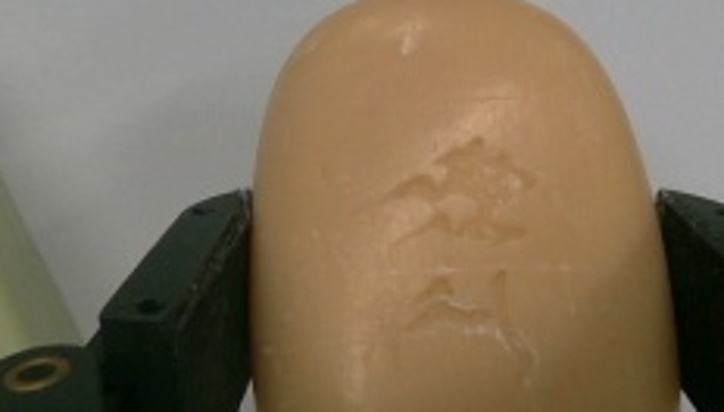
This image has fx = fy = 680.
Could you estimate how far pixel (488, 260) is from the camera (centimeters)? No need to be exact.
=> Along the camera's viewing axis, pixel (488, 260) is 8 centimeters out.
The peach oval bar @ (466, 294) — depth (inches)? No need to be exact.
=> The peach oval bar @ (466, 294) has a depth from the camera of 3 inches.
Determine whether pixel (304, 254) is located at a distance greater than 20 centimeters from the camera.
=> no
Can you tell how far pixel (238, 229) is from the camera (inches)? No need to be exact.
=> From the viewpoint of this photo, pixel (238, 229) is 4 inches away.
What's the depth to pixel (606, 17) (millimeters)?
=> The camera is separated from pixel (606, 17) by 198 millimeters.
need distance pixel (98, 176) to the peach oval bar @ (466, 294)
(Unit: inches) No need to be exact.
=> The distance from pixel (98, 176) to the peach oval bar @ (466, 294) is 5 inches.
